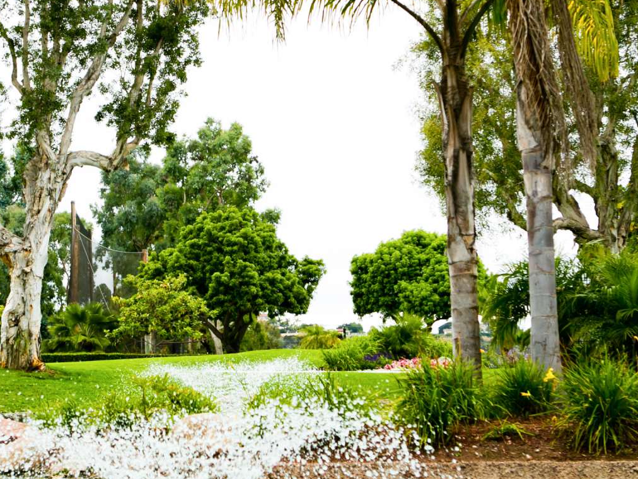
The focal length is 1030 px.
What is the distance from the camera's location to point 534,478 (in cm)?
904

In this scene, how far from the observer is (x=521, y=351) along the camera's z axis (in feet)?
42.0

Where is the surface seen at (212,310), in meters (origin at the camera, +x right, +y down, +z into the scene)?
(-3.74, 2.45, 35.86)

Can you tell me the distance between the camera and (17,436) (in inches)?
456

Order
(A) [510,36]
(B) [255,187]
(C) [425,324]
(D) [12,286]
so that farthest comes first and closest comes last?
(B) [255,187] → (C) [425,324] → (D) [12,286] → (A) [510,36]

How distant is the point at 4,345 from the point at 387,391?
12.1m

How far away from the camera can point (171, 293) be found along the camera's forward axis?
30.9 meters

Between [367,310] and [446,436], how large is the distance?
30195mm

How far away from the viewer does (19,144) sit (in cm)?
2243

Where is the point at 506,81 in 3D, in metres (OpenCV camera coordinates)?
(5.09, -4.37, 28.67)

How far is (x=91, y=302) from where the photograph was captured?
3866 centimetres

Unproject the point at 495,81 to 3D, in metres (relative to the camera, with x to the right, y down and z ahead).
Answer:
(4.86, -4.42, 29.11)

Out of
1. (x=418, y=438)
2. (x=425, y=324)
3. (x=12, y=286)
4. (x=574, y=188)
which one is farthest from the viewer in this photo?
(x=425, y=324)

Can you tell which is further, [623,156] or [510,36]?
[623,156]

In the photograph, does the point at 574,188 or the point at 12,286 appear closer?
the point at 12,286

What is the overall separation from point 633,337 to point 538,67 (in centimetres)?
354

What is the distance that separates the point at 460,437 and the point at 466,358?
5.50 ft

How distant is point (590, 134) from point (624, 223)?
19.6 meters

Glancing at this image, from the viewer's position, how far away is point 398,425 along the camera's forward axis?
10.3m

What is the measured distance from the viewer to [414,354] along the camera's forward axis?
24085 mm

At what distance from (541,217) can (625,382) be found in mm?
1838

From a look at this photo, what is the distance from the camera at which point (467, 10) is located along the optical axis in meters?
13.1
